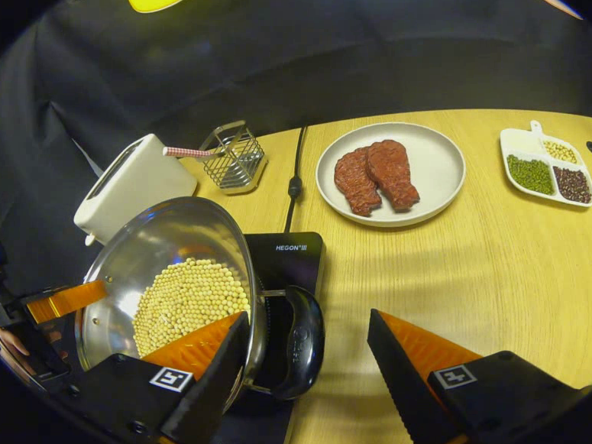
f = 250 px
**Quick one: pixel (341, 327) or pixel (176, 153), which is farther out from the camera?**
pixel (176, 153)

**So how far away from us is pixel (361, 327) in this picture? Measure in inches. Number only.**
8.5

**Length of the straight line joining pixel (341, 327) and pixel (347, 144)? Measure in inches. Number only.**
11.7

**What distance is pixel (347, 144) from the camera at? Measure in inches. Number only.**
14.3

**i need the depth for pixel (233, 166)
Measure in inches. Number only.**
14.6

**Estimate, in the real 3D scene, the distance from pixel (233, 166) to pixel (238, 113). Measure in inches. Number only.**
8.4

